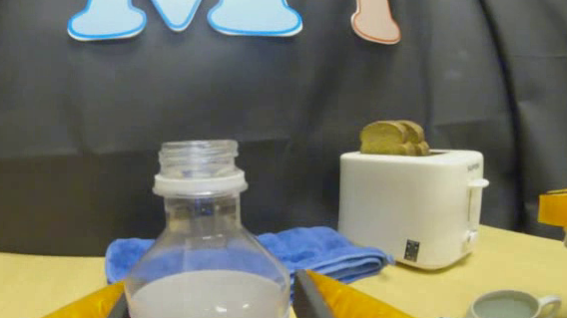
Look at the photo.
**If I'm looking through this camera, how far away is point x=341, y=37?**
Around 53.1 centimeters

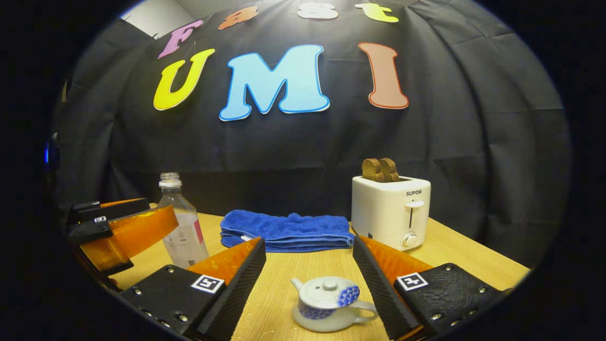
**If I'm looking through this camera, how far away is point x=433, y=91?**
Around 44.0 centimeters

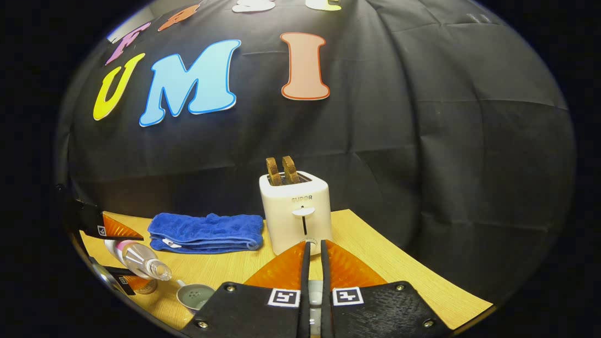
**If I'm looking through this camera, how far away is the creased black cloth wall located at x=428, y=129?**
Around 35.9 centimeters

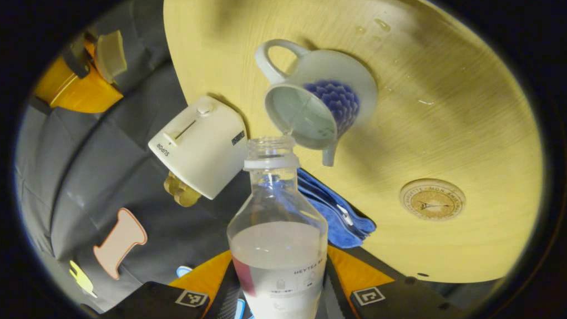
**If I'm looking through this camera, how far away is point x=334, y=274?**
Around 8.4 centimeters

